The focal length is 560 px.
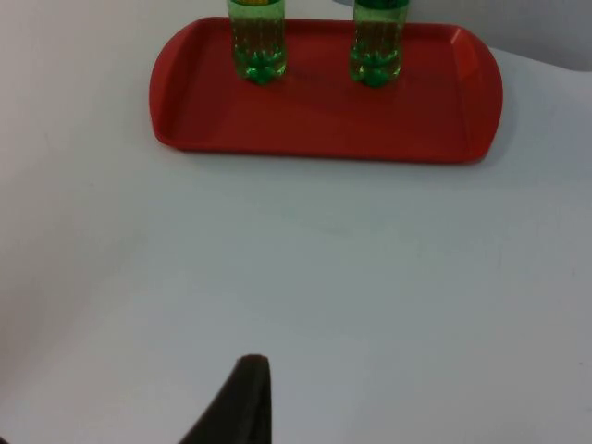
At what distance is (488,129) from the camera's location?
0.578m

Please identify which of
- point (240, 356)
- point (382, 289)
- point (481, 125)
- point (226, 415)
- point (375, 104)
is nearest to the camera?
point (226, 415)

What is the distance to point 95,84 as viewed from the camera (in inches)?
26.80

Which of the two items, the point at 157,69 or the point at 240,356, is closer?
the point at 240,356

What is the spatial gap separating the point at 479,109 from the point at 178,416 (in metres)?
0.433

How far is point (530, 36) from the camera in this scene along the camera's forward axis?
2.342ft

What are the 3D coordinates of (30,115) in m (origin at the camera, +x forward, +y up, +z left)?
(0.644, 0.139, 0.299)

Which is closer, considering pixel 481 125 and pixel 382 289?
pixel 382 289

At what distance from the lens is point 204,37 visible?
2.383 feet

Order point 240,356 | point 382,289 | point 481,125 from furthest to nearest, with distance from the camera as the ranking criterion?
point 481,125 > point 382,289 > point 240,356

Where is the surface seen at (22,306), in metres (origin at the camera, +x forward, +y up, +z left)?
(0.474, -0.057, 0.227)

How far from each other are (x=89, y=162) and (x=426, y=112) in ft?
1.202

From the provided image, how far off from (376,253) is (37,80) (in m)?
0.475

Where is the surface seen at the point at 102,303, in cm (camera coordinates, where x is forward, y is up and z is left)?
(47.4, -5.5, 16.1)

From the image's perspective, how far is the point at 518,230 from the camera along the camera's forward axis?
516 millimetres

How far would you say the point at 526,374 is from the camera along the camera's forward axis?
1.395 ft

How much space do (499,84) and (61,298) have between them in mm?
489

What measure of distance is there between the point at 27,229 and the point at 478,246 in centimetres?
41.4

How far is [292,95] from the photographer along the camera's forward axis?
2.141 ft

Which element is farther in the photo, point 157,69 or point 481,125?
point 157,69

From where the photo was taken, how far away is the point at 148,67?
704mm

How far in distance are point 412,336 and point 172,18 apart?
1.858ft

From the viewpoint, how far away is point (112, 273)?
49.5 cm
